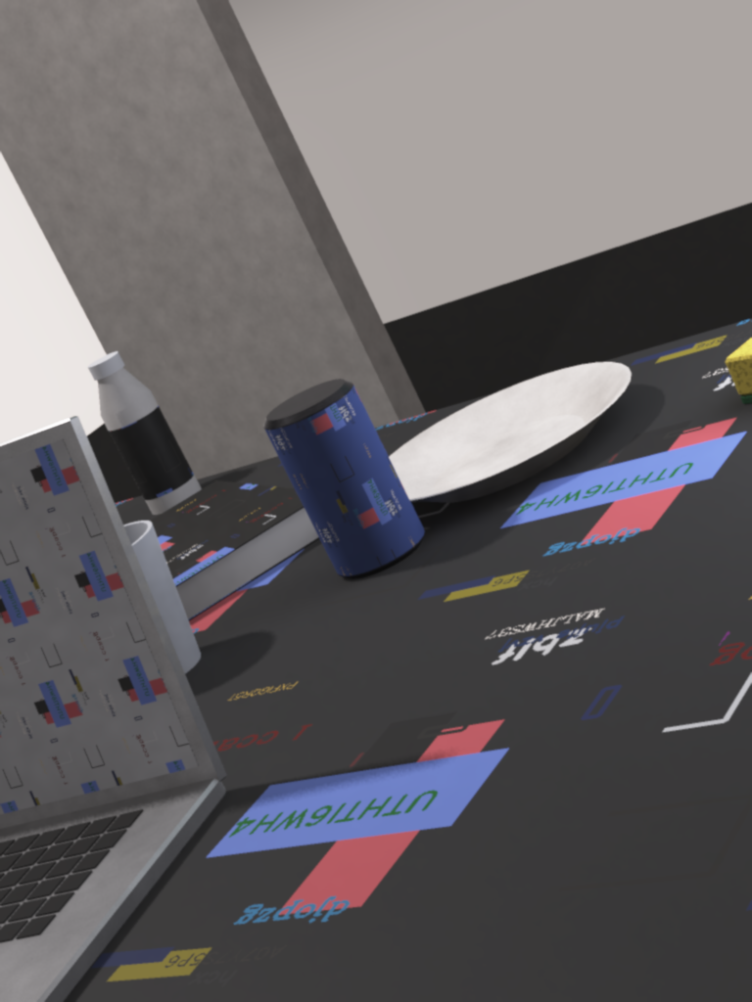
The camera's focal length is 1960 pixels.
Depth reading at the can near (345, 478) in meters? around 1.28 metres
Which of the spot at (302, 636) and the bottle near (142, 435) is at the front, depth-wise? the spot at (302, 636)
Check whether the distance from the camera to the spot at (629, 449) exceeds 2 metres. no
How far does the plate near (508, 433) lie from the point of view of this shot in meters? around 1.46 metres
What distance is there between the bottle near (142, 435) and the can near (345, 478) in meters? around 0.48 metres
